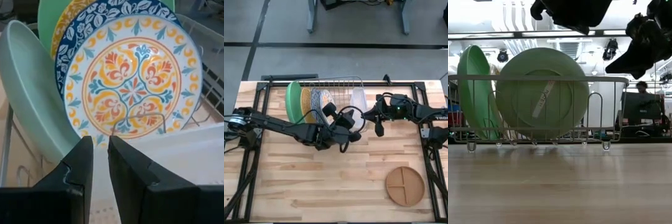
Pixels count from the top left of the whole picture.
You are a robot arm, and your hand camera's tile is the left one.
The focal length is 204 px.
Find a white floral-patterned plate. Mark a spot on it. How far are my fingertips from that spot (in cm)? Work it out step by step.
Where the fingertips would meet: at (107, 145), depth ≈ 10.9 cm
White floral-patterned plate: at (131, 79), depth ≈ 28.5 cm
Forward = object depth - fingertip depth = 28.5 - 10.9 = 17.6 cm
Right of the fingertips ≈ 5.0 cm
Down from the fingertips ≈ -6.2 cm
Straight-line distance = √(forward² + right² + down²) = √(17.6² + 5.0² + (-6.2)²) = 19.3 cm
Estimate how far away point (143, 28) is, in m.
0.261
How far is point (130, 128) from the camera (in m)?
0.306
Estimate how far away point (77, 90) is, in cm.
27.5
